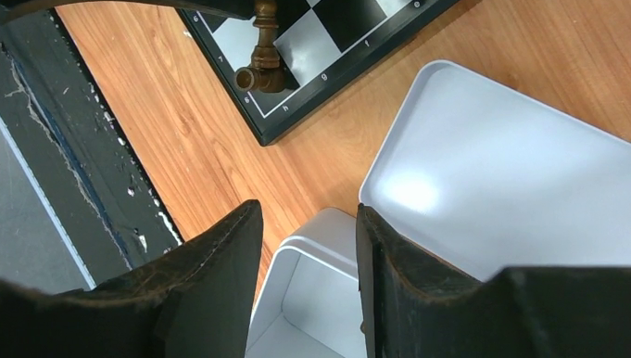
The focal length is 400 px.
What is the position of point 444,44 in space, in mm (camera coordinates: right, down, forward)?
(71, -74, 215)

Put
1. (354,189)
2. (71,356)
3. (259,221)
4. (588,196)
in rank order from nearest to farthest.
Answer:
(71,356)
(259,221)
(588,196)
(354,189)

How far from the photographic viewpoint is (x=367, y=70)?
22.5 cm

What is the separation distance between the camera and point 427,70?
0.213 meters

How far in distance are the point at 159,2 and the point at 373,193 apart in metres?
0.156

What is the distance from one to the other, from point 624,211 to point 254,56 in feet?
0.696

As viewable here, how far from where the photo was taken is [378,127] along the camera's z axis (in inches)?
9.48

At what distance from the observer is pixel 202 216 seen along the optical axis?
0.312 meters

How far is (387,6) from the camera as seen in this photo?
206 mm

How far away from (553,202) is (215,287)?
193 mm

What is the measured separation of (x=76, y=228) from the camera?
37.0 centimetres

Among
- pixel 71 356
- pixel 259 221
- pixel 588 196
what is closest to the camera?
pixel 71 356

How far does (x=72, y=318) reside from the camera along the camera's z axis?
1.71 inches

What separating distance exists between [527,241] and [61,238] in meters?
0.396

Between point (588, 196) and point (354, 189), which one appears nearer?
point (588, 196)

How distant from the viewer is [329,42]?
0.223m

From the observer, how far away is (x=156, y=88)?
302 millimetres

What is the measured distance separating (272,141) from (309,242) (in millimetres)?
75

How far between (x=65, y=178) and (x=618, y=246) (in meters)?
0.416

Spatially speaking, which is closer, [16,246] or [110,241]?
[110,241]

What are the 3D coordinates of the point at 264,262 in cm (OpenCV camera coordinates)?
(-3.7, 6.1, 29.8)

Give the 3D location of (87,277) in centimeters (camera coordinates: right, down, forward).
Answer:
(-21.5, 9.3, 38.1)

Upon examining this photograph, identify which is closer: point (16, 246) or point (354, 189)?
point (354, 189)
